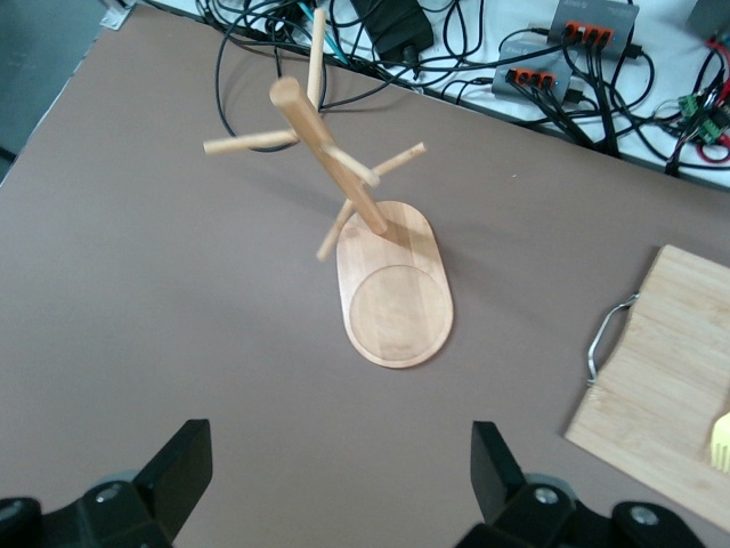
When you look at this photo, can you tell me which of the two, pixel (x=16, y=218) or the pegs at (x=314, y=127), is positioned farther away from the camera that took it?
pixel (x=16, y=218)
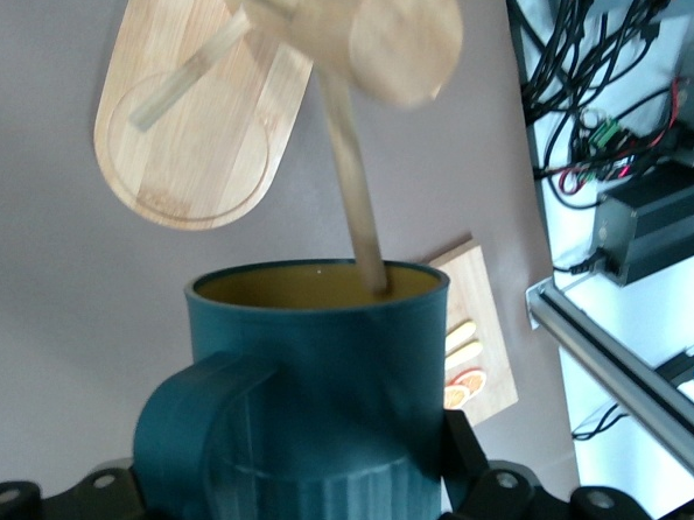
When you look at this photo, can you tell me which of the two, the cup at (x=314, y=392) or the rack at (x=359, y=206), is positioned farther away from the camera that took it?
rack
